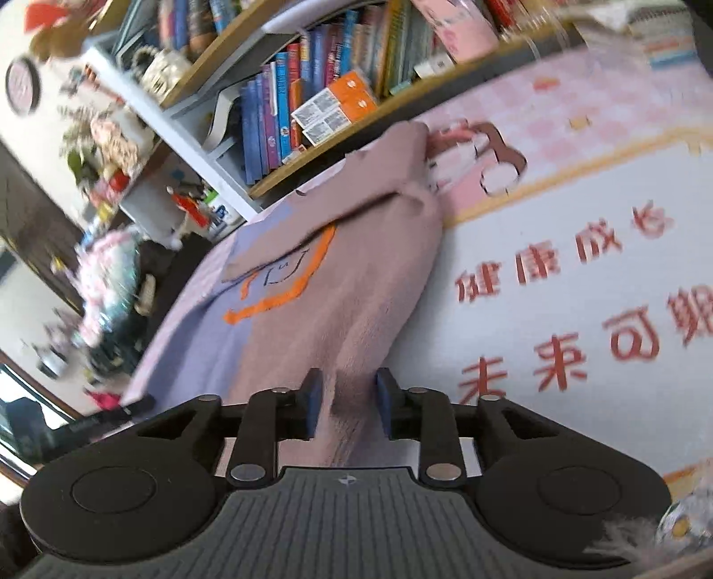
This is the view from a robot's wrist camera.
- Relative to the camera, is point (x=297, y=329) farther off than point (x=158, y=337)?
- no
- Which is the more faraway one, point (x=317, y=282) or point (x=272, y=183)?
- point (x=272, y=183)
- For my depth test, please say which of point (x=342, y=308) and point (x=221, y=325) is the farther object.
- point (x=221, y=325)
